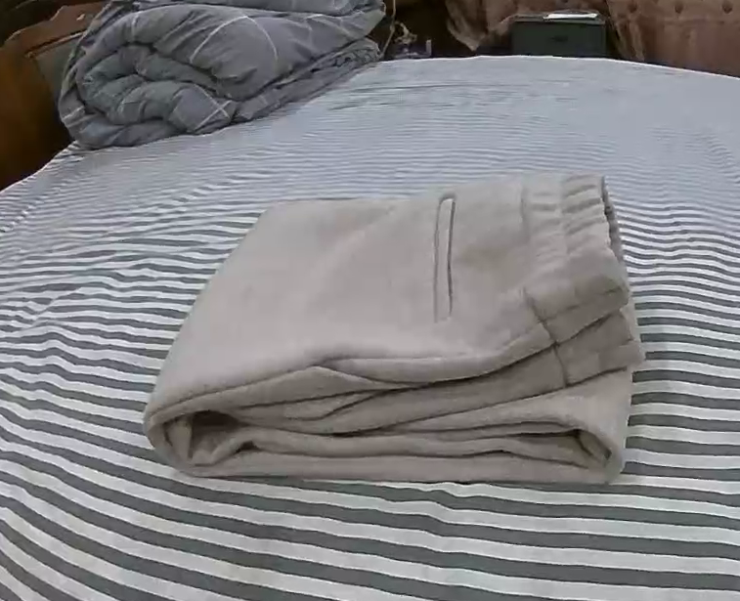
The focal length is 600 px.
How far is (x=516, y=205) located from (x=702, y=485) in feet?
0.579

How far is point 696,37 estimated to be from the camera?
8.722 ft

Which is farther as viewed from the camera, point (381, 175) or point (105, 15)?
point (105, 15)

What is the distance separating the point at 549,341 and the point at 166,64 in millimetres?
1010

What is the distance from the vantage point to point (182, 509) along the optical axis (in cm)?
28.8

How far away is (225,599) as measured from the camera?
239mm

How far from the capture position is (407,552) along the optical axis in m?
0.244

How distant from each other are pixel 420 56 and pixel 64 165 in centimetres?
222.3

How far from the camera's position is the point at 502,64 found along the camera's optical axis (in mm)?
1262

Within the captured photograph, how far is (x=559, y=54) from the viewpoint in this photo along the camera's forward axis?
279.7 cm

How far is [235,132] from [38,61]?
650 mm

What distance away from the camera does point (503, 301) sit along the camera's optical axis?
0.937 feet

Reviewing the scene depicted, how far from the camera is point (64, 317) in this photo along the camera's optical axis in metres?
0.511

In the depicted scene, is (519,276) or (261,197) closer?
(519,276)

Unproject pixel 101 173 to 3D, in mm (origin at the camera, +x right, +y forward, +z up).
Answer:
(-464, 957, 237)

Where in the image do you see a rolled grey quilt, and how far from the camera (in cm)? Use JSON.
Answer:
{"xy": [217, 55], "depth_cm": 98.4}

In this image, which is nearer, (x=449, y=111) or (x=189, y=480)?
(x=189, y=480)

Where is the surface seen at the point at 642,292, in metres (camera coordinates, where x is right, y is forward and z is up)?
(0.184, 0.384, 0.011)
